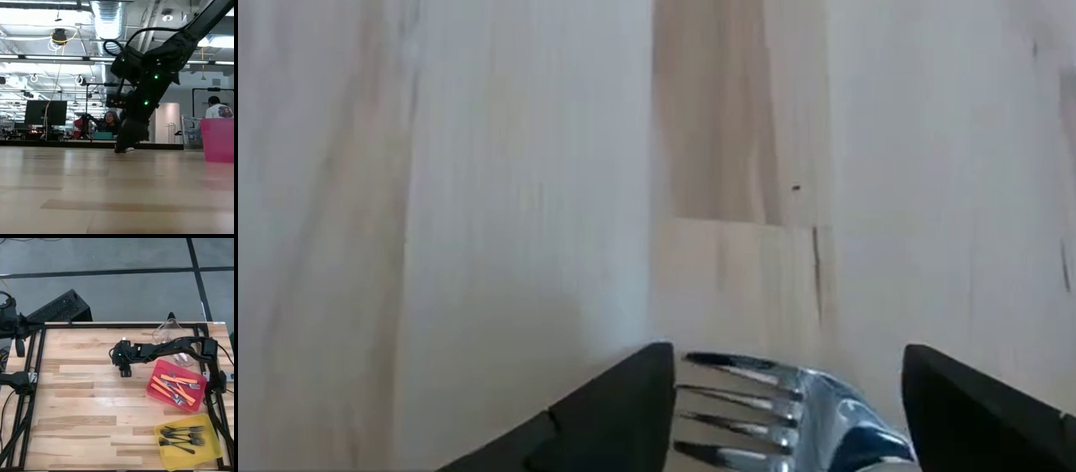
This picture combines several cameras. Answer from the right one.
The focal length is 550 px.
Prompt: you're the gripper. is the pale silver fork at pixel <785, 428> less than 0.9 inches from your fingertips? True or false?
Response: True.

